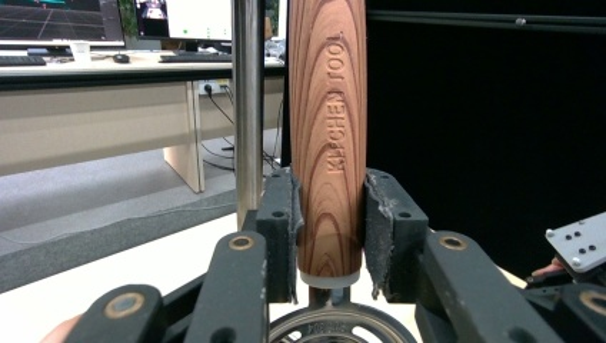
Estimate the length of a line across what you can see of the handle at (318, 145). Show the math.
True size: about 2.5 cm
Opposite edges: (290, 145), (366, 145)
Size in pixels = 366 - 290 = 76 px
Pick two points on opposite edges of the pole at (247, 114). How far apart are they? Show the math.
True size: about 1.8 cm
Opposite edges: (235, 115), (262, 114)
Size in pixels = sqrt((262 - 235)^2 + (115 - 114)^2) = 27 px
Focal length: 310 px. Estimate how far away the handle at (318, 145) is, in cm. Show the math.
Distance = focal length * true size / size in pixels = 310 * 2.5 / 76 = 10.2 cm
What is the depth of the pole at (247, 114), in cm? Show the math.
Distance = focal length * true size / size in pixels = 310 * 1.8 / 27 = 20.7 cm
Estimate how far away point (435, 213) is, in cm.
124.9
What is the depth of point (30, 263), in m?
1.398
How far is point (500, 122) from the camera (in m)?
1.011
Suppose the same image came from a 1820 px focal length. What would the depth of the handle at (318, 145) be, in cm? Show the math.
Distance = focal length * true size / size in pixels = 1820 * 2.5 / 76 = 59.9 cm
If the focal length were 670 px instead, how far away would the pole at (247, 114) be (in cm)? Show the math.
Distance = focal length * true size / size in pixels = 670 * 1.8 / 27 = 44.7 cm
